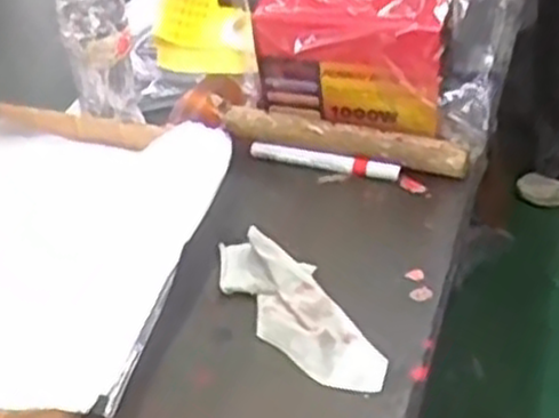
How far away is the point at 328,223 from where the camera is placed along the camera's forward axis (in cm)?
72.9

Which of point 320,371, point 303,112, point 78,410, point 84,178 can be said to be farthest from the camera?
point 303,112

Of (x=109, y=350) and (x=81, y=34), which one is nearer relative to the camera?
(x=109, y=350)

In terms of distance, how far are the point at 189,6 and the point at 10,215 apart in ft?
1.22

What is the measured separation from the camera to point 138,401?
0.58 metres

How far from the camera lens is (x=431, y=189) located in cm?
76.4

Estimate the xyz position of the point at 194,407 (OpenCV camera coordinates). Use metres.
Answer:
(-0.057, 0.133, 0.586)

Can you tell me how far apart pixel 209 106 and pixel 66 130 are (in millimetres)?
137

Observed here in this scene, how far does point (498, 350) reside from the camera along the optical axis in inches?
62.07

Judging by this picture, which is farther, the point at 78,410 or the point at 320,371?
the point at 320,371

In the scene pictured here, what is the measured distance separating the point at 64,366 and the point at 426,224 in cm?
32.5

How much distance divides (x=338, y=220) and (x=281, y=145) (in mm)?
114

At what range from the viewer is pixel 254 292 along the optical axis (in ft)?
2.18

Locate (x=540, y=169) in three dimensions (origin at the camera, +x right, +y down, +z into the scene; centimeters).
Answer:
(53.3, -8.0, 185.7)

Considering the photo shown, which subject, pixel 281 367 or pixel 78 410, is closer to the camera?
pixel 78 410

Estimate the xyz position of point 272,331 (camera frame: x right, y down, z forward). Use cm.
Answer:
(-0.5, 8.8, 63.2)

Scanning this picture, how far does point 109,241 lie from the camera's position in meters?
0.66

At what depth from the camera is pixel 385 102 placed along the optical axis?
77.9 centimetres

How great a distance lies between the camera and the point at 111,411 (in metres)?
0.53

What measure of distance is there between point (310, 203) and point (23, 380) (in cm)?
29.9

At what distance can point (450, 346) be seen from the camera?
1.58m

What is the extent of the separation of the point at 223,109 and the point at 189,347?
28.1cm

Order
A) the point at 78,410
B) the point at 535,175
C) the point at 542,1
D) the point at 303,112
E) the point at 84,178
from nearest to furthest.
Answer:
1. the point at 78,410
2. the point at 84,178
3. the point at 303,112
4. the point at 542,1
5. the point at 535,175
